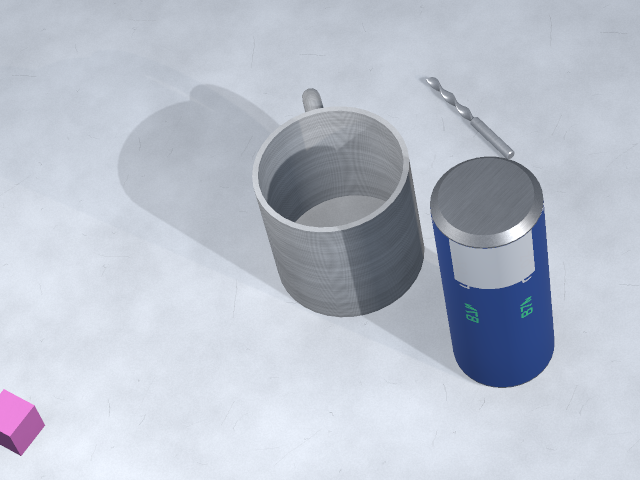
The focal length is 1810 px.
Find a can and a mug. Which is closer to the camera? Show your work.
Can: pixel (494, 270), depth: about 84.7 cm
Mug: pixel (338, 189), depth: about 101.5 cm
Depths: 84.7 < 101.5
Closer to the camera: can
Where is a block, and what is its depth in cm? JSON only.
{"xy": [18, 422], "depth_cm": 94.4}
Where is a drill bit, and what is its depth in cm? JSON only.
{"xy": [474, 120], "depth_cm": 103.6}
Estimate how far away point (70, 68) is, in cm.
111.4
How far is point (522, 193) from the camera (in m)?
0.84
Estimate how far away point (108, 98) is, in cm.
109.5
